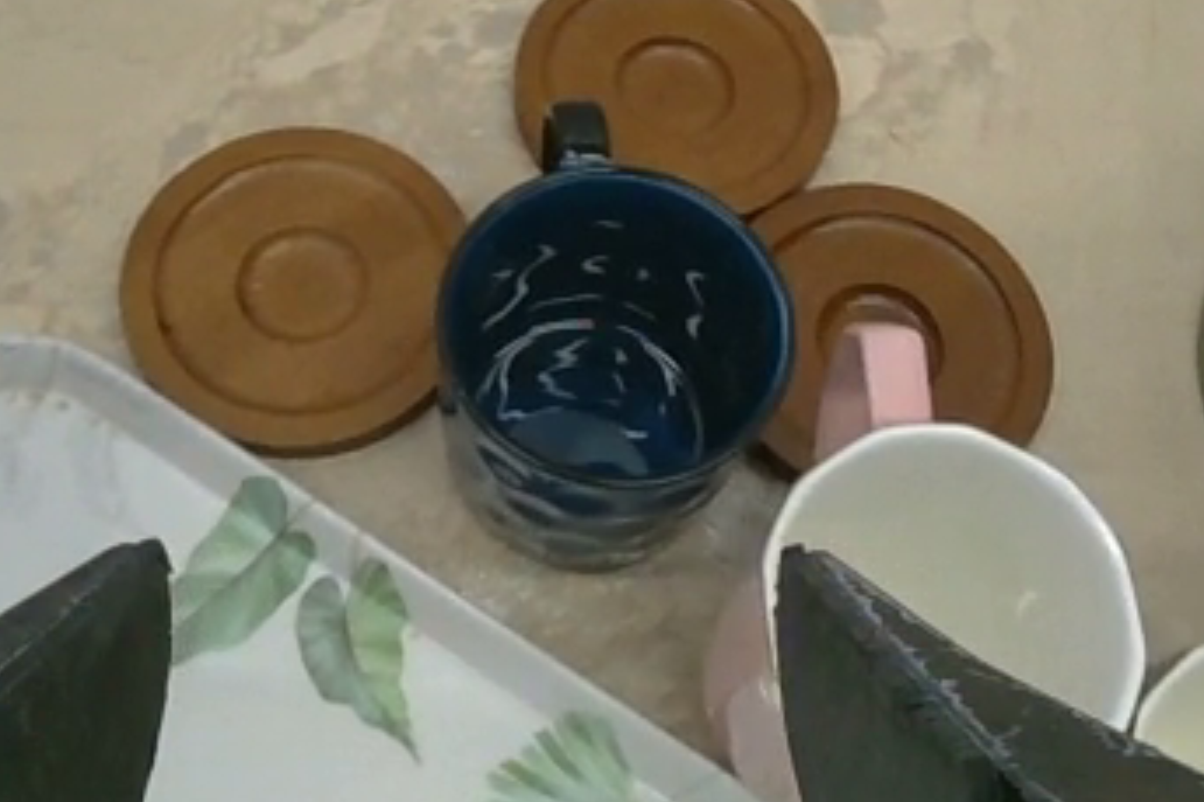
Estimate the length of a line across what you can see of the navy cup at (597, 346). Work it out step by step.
Actual span ≈ 10.6 cm
Opposite edges: (472, 510), (713, 196)
Span in the image = √((713 - 472)² + (510 - 196)²) = 396 px
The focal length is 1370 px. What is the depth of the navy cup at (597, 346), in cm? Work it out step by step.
Distance = focal length × actual span / span in the image = 1370 × 10.6 / 396 = 36.7 cm
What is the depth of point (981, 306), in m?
0.432
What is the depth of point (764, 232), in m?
0.437
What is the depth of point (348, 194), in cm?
43.3
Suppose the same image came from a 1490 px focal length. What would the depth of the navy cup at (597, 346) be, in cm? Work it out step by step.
Distance = focal length × actual span / span in the image = 1490 × 10.6 / 396 = 39.9 cm
